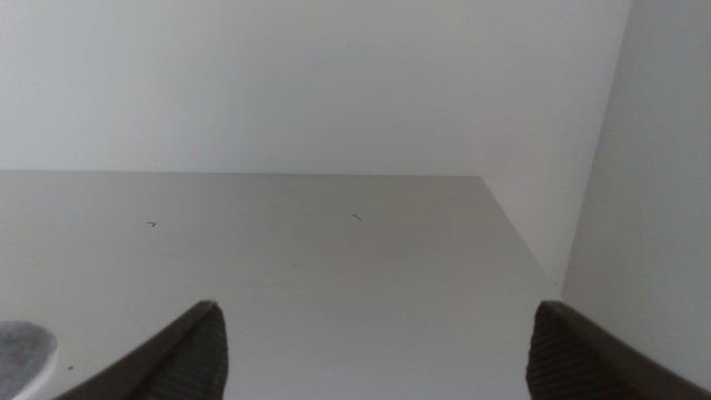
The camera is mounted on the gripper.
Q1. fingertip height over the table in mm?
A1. approx. 182 millimeters

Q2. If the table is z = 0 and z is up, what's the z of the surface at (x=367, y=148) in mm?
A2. approx. 35 millimeters

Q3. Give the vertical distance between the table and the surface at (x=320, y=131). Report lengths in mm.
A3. approx. 56 millimeters

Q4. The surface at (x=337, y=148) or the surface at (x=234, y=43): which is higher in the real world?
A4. the surface at (x=234, y=43)

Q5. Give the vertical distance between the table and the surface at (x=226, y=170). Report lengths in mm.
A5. approx. 0 millimeters

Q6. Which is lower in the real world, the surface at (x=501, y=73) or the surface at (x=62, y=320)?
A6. the surface at (x=62, y=320)

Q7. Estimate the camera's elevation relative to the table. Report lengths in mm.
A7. approx. 263 millimeters

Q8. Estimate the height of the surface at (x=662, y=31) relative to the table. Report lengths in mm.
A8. approx. 200 millimeters

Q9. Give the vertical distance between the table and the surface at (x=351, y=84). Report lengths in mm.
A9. approx. 117 millimeters

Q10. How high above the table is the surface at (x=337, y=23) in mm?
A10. approx. 187 millimeters

